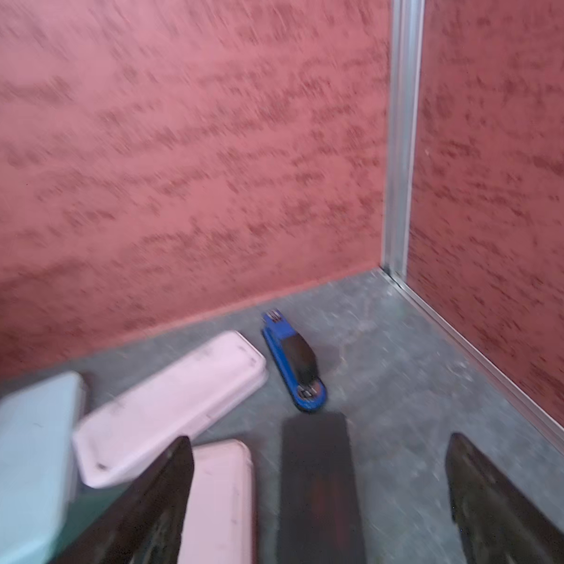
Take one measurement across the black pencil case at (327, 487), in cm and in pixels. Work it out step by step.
Physical span ~ 6.6 cm
Edge pixels: (280, 487), (356, 487)
Span in pixels = 356 - 280 = 76 px
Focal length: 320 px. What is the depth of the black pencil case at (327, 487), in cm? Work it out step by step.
Distance from the camera = focal length * physical span / span in pixels = 320 * 6.6 / 76 = 27.8 cm
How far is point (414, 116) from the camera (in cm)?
49.4
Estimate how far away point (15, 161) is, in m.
0.365
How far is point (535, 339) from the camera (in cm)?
39.0
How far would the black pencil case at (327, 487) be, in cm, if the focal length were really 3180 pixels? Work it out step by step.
Distance from the camera = focal length * physical span / span in pixels = 3180 * 6.6 / 76 = 276.2 cm
